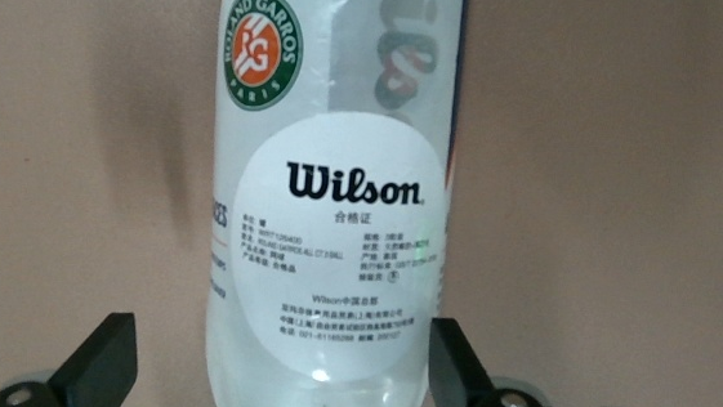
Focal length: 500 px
Is the can at [331, 101] to the gripper's left or to its right?
Right for the can at [331, 101].
